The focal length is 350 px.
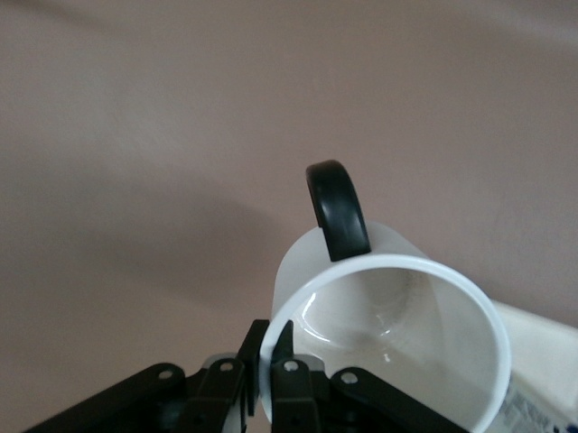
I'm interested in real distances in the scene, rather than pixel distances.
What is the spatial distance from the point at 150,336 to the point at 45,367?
126mm

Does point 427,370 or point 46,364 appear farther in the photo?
point 46,364

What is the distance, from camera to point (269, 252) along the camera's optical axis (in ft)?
1.275

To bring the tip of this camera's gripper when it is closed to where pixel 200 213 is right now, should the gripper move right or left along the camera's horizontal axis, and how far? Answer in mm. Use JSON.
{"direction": "left", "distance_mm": 90}

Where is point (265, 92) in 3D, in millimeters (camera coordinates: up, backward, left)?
(140, -382, 28)

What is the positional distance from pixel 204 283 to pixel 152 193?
0.380 ft

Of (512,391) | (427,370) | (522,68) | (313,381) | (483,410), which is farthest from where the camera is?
(522,68)

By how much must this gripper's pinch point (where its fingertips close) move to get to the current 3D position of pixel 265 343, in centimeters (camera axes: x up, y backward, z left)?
(1.7, 3.5, -0.1)

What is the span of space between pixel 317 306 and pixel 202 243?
0.728 ft

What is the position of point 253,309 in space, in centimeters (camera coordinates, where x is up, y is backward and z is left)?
(-10.0, -39.1, 4.3)

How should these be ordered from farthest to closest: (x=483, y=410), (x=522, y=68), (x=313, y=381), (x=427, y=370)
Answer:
(x=522, y=68)
(x=427, y=370)
(x=483, y=410)
(x=313, y=381)

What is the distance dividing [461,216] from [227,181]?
262mm

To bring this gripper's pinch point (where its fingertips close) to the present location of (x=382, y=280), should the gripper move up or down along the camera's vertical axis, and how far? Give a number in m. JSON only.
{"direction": "up", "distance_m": 0.028}

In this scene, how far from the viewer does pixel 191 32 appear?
1.245ft

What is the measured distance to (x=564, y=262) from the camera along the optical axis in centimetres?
38.6

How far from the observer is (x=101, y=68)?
381mm

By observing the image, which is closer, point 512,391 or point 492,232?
point 512,391

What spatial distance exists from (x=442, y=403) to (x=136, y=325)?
1.122ft

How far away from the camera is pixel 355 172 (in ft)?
1.263

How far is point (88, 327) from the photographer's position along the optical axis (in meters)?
0.393

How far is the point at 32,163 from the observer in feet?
1.266

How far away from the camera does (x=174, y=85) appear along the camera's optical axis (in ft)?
1.253

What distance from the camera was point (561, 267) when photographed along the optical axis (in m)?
0.386

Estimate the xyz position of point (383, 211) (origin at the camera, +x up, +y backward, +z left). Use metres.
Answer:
(0.010, -0.386, -0.101)

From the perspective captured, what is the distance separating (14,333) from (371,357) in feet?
1.352

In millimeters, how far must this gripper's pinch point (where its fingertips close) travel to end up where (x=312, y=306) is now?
44
